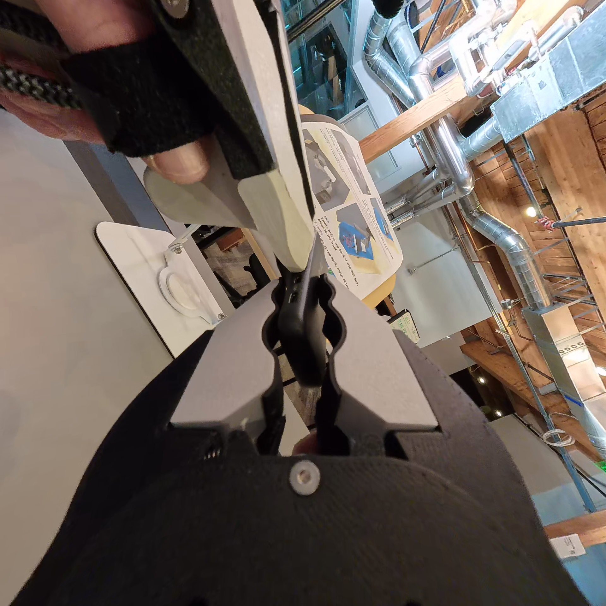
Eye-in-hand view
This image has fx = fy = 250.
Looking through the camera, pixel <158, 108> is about 0.070 meters away.
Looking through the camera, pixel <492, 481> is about 0.053 meters away.
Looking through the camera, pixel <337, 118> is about 4.152 meters away.
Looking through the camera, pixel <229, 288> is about 2.055 meters away.
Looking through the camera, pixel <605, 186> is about 2.259 meters away.
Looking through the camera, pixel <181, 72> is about 0.066 meters away.
